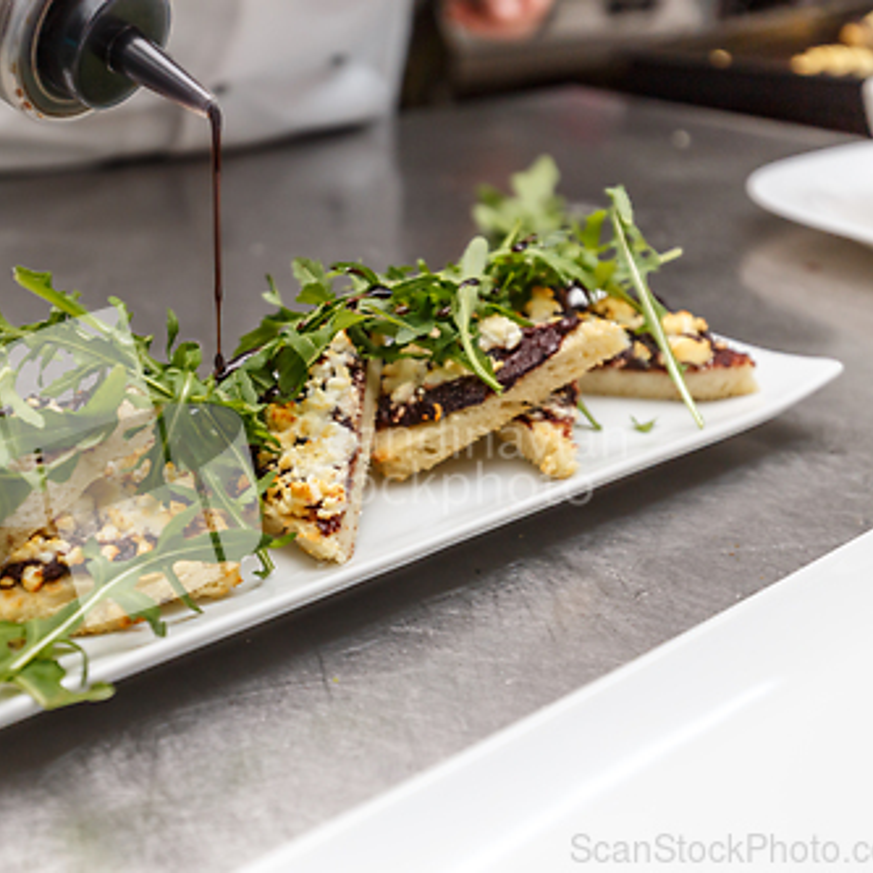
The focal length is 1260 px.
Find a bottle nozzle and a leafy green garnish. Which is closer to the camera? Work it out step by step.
Bottle nozzle: at (155, 72), depth ~ 34.8 cm
Leafy green garnish: at (646, 294), depth ~ 42.4 cm
Compare the depths: 34.8 < 42.4
Answer: bottle nozzle
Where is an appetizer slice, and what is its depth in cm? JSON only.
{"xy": [1, 543], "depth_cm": 32.7}
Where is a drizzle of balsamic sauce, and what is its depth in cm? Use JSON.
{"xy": [218, 229], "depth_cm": 37.6}
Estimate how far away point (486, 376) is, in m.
0.372
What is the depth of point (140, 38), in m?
0.354
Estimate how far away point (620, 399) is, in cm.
42.9
